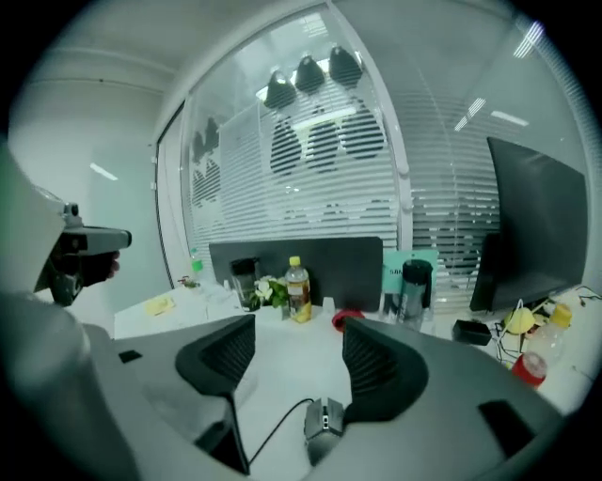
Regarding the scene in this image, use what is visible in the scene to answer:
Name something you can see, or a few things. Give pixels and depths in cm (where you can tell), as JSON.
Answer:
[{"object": "desk", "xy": [281, 361], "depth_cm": 27.5}, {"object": "mouse", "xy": [325, 420]}]

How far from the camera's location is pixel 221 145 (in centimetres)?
64.8

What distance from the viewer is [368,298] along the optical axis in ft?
1.255

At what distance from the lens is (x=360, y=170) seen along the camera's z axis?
394 mm

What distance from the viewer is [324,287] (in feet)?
1.432

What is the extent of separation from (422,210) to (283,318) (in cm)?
54.0

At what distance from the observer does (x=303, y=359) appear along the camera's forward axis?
27.7cm

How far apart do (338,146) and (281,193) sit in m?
0.267

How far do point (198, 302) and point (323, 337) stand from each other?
0.574 meters

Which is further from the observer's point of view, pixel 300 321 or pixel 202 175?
pixel 202 175

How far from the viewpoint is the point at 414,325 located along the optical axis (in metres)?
0.253

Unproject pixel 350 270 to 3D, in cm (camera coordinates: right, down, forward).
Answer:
(14.1, 7.7, 39.1)

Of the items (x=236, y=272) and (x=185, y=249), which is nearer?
(x=236, y=272)

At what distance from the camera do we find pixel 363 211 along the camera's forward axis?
1.343ft

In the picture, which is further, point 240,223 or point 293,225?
point 240,223

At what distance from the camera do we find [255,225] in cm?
61.2

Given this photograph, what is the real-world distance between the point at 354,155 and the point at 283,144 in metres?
0.289

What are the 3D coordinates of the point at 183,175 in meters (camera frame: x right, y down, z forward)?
(-0.844, -0.492, 0.792)
